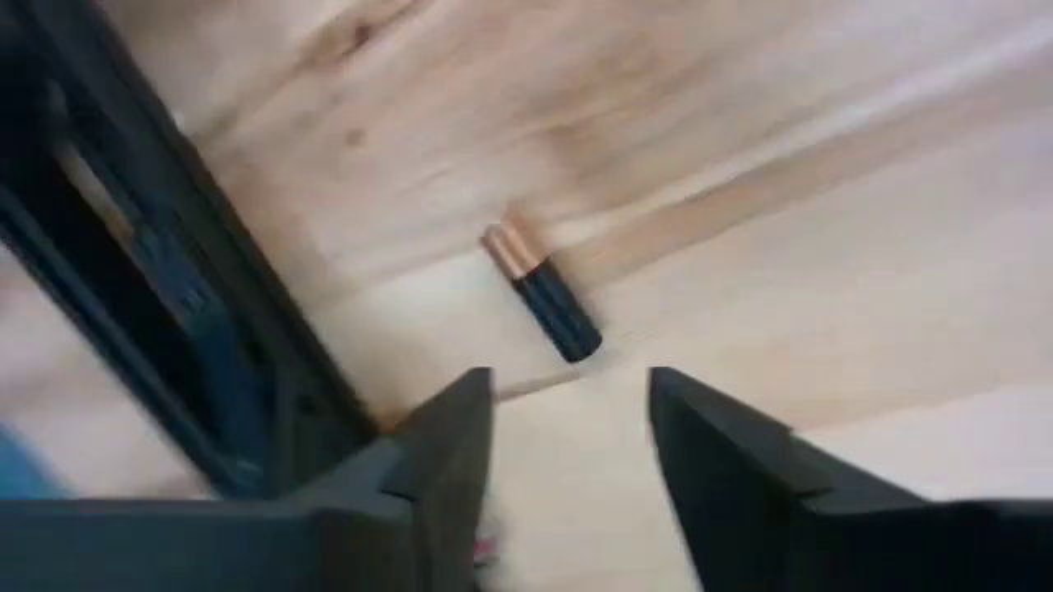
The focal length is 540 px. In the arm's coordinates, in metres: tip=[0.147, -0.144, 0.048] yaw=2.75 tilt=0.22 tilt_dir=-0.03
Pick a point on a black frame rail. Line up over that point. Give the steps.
Black frame rail: at (148, 313)
Spot straight below the gripper: (603, 286)
Offset right in the image ≈ -0.150 m
Offset up in the image ≈ -0.014 m
Image right, in the arm's axes = (cos(yaw), sin(yaw)) = (cos(2.75), sin(2.75)) = (-0.924, 0.382)
Image up, in the arm's axes = (-sin(yaw), cos(yaw)) = (-0.382, -0.924)
Move = offset right · image right + offset up · image up = -0.150 · (-0.924, 0.382) + (-0.014) · (-0.382, -0.924) = (0.144, -0.044) m
Target = tip + move = (0.147, -0.144) + (0.144, -0.044) = (0.291, -0.188) m
Length of the move = √(0.144² + (-0.044)²) = 0.151 m
Lined up before moving (within 0.02 m)? 0.151 ≥ 0.02, so no
